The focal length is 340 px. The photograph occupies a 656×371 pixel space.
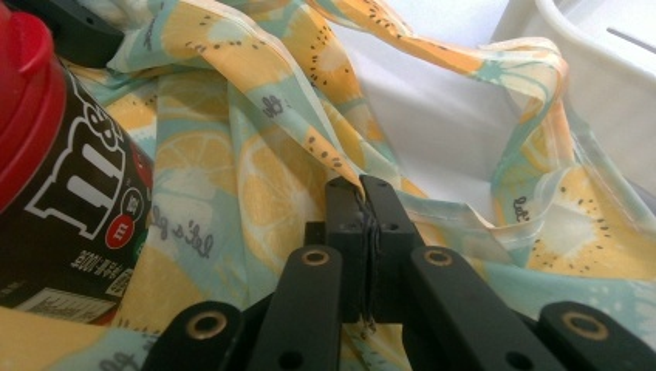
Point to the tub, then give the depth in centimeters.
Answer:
(62, 178), 6.5 centimeters

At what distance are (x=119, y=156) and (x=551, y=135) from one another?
0.384 ft

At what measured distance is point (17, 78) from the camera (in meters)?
0.055

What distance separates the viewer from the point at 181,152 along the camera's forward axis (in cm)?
9.4

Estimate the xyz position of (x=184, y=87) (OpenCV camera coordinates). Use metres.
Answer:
(-0.045, -0.031, 0.105)

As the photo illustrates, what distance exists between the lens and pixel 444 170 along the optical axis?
12.5 cm

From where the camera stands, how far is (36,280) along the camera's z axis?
6.8 centimetres

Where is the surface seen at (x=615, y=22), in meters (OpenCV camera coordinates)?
(0.132, -0.075, 0.154)

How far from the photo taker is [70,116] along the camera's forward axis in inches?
2.59

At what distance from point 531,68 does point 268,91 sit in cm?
7.1

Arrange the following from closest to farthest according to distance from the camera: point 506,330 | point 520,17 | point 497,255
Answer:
point 506,330 < point 497,255 < point 520,17

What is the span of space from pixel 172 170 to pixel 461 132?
10.5cm

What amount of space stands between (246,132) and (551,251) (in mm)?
93

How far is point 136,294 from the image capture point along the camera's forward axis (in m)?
0.078

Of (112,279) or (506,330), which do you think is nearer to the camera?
(506,330)

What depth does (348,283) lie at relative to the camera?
75mm

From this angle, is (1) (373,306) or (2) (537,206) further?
(2) (537,206)

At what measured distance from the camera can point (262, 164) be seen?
0.093 m
